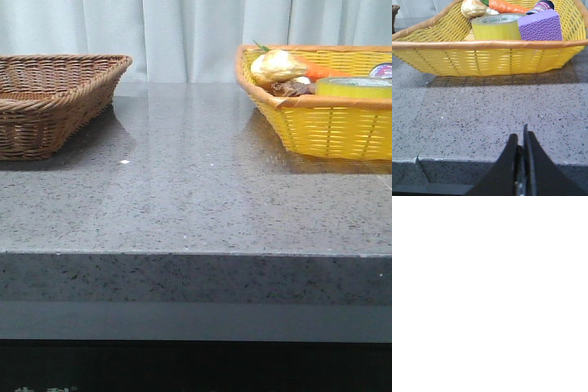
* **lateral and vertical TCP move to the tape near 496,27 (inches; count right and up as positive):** -1.7, +2.2
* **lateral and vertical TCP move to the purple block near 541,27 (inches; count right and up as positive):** +1.1, +2.3
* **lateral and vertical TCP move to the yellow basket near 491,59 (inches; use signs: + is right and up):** -1.6, +0.7
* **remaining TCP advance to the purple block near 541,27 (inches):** 8.0
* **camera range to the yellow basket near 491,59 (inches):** 10.9
